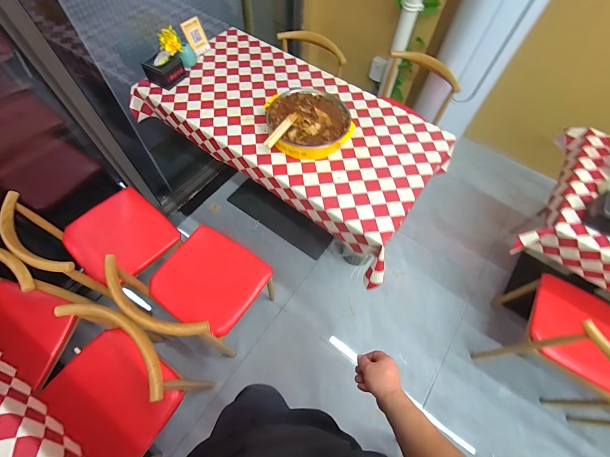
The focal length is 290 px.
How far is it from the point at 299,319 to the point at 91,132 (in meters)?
1.25

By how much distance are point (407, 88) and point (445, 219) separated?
0.84 metres

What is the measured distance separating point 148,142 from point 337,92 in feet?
4.09

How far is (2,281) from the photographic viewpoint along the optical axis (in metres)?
1.11

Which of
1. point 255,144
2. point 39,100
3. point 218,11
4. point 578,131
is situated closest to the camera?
point 255,144

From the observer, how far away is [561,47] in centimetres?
183.4

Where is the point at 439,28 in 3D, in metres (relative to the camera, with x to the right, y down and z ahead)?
(0.740, -1.103, 1.606)

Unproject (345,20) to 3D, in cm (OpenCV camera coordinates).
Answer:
(24.3, -123.8, 173.3)

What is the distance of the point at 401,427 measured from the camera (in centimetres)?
48.2

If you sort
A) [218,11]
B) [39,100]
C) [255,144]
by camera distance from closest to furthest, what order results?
[255,144] → [39,100] → [218,11]

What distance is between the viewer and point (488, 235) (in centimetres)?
180.0

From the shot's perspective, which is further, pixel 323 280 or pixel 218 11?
pixel 218 11

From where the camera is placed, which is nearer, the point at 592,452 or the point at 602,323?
the point at 602,323

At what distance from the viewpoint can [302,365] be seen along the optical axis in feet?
4.50

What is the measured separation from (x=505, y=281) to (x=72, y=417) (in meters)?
2.04

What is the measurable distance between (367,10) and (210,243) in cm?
157.9

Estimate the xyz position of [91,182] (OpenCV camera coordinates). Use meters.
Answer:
(-1.060, -0.228, 1.452)

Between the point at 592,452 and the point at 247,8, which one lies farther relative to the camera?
the point at 247,8

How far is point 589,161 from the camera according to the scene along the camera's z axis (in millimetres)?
1116

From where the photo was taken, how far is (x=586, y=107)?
1.84 m

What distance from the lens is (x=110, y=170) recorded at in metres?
1.42

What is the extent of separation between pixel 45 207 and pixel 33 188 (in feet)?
0.35

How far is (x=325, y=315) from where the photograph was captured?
150.6cm
